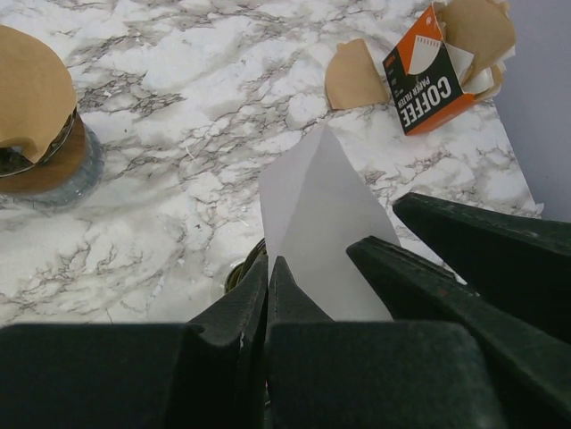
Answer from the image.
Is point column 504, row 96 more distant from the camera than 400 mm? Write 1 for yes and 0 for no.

1

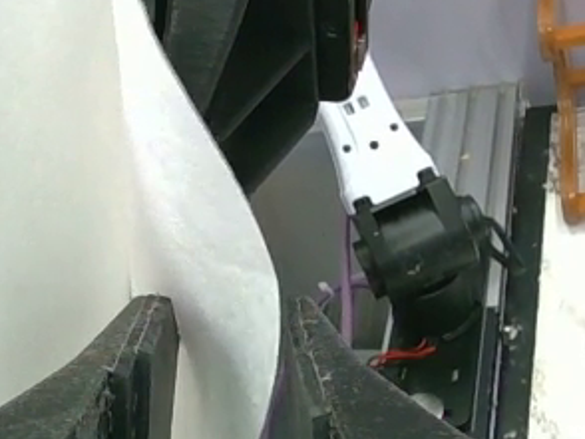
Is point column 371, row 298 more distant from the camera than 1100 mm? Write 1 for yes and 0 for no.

0

